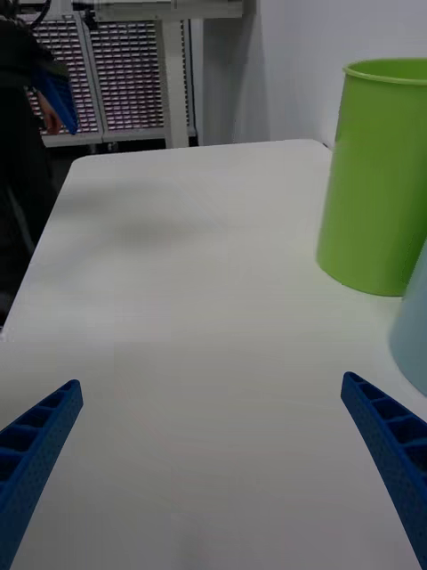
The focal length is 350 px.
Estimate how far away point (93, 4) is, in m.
1.196
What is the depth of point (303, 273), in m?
0.454
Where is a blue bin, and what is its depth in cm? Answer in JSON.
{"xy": [413, 334], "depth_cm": 30.1}
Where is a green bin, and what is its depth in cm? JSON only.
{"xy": [378, 174], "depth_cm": 33.4}
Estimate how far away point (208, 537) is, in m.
0.228
